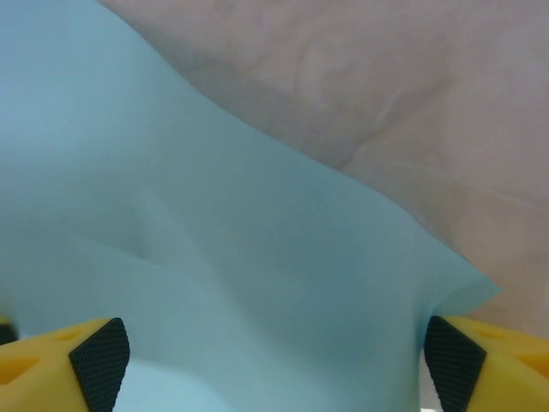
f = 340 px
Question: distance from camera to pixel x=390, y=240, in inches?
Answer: 3.4 in.

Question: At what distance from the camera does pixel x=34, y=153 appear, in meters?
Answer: 0.112 m.

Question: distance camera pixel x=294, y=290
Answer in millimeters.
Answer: 101 mm.

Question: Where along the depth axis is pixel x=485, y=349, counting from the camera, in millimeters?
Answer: 68 mm.

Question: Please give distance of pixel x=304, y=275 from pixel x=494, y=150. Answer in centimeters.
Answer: 5.7 cm.

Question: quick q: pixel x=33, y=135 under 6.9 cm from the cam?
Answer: Nope.

